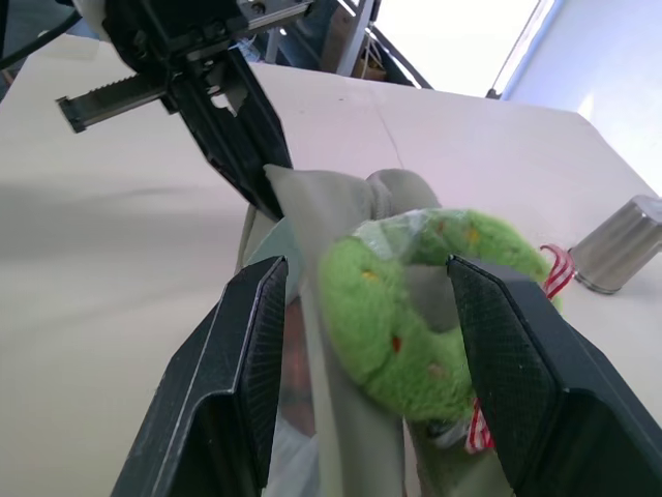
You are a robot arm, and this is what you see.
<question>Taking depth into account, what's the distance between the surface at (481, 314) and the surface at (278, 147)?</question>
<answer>11.2 centimeters</answer>
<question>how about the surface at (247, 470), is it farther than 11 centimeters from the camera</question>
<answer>no</answer>
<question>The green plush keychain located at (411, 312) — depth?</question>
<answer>10.2 centimeters</answer>
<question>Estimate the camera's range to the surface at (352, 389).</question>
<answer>10.1 centimeters</answer>
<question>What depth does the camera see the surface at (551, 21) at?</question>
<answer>103.0 centimeters</answer>
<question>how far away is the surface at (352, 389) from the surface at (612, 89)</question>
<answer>108.0 centimeters</answer>
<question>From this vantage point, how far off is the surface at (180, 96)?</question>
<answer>15.8 centimeters</answer>
